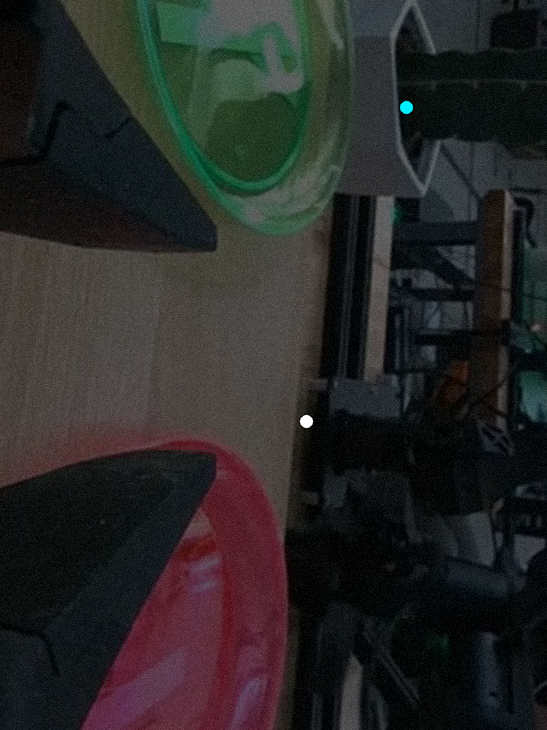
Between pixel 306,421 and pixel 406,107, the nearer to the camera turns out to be pixel 406,107.
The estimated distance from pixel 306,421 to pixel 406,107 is 0.32 metres.
